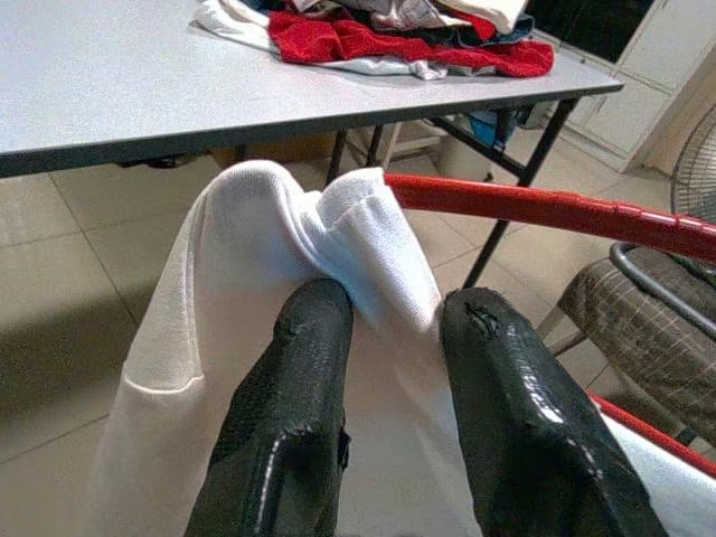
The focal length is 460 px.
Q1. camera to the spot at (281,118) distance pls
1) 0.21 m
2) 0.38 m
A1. 2)

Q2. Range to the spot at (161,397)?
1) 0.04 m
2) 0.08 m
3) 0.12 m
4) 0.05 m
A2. 3)

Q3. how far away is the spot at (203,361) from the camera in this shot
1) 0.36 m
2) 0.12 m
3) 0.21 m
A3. 2)

